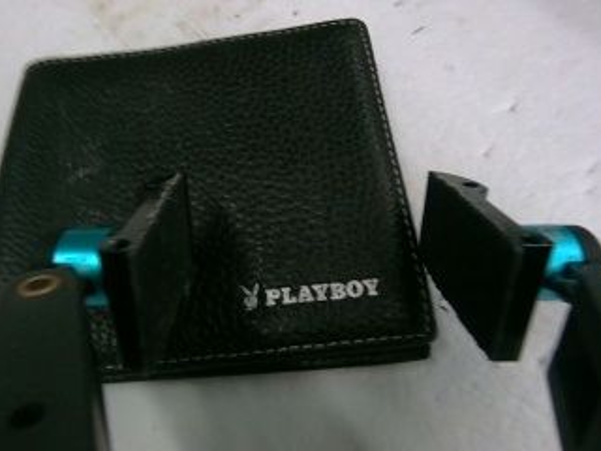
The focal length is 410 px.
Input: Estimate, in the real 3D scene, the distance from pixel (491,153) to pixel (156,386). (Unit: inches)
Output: 4.5 in.
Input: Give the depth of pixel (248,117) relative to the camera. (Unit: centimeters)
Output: 11.9 cm.
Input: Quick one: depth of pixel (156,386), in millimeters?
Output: 101 mm.
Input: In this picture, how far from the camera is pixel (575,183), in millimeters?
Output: 120 mm.
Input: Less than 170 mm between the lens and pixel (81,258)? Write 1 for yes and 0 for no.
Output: 1
